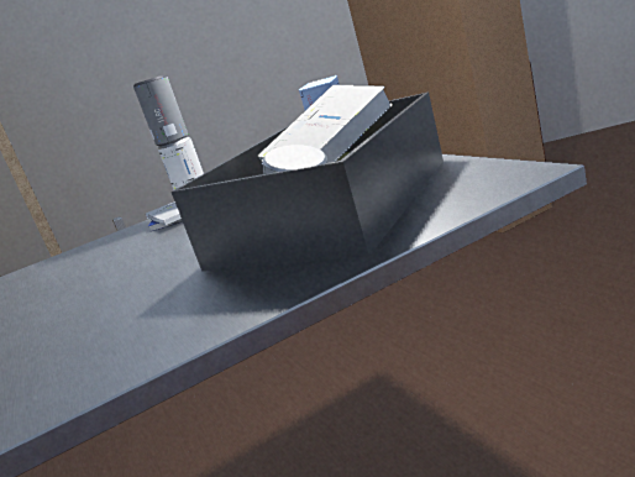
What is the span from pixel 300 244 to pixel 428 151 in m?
0.320

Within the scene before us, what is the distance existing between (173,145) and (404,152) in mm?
489

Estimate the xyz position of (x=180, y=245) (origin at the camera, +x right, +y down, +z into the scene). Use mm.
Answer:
(-229, 11, 986)

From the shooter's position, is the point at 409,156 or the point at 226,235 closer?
the point at 226,235

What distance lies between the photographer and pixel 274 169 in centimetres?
74.4

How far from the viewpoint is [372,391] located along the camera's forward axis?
1879mm

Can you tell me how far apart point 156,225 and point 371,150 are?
55.5 cm

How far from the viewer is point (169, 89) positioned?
3.644 ft

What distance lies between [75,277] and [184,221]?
0.987ft

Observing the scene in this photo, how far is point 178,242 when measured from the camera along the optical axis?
100.5cm

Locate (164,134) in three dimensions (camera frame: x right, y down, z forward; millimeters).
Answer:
(-288, -197, 1113)

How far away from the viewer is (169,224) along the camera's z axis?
113.7cm

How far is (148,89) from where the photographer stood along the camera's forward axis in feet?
3.564

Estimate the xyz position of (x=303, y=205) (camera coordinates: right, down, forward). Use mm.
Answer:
(-17, -40, 712)

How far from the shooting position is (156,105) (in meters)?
1.096

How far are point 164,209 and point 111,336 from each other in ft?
1.701

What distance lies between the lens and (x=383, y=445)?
1.626 metres

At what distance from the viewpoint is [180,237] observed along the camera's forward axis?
1.031 metres

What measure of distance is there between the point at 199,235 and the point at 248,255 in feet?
0.255
